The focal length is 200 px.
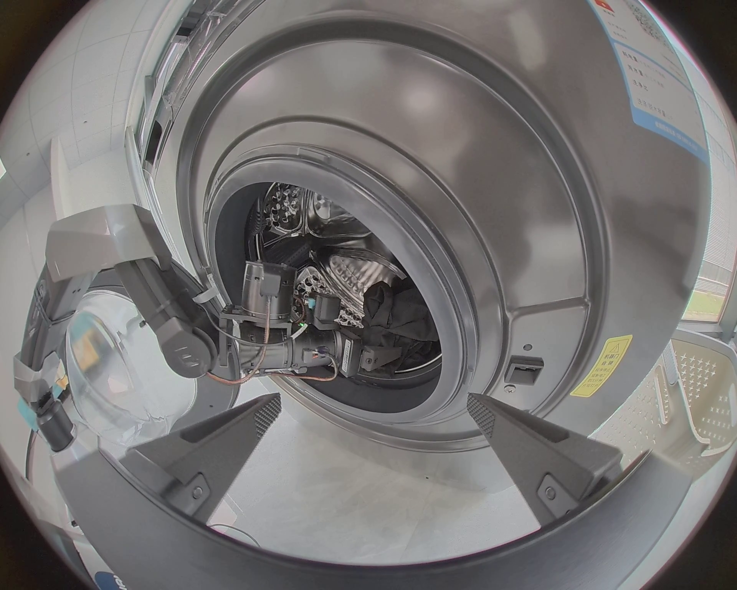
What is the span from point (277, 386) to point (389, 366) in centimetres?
24.8

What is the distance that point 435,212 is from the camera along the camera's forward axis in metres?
0.08

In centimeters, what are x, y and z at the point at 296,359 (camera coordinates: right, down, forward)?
(-8.4, 7.5, 21.8)

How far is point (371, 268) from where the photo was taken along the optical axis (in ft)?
1.53

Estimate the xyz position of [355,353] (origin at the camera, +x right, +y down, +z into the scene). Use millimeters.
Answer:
(-17, 71, 237)

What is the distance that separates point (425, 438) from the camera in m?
0.22

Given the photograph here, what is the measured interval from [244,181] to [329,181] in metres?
0.08

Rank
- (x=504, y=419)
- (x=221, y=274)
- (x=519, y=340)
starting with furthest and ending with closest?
1. (x=221, y=274)
2. (x=519, y=340)
3. (x=504, y=419)

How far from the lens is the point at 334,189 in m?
0.09

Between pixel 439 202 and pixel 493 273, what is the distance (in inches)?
1.63

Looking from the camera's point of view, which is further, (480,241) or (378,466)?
(378,466)

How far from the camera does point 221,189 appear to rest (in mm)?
135

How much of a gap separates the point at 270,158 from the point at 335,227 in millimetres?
373

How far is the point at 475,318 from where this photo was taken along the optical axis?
10.2 cm

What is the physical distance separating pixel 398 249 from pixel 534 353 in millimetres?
99

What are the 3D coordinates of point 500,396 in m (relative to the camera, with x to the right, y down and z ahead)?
(0.096, 0.075, 0.121)

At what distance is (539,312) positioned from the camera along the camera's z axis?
81mm

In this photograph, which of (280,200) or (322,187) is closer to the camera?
(322,187)

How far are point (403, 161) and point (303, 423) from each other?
683mm

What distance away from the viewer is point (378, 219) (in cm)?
9.4

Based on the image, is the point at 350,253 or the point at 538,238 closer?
the point at 538,238

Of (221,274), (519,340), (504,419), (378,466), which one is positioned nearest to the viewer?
(504,419)

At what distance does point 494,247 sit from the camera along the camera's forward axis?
0.257 feet
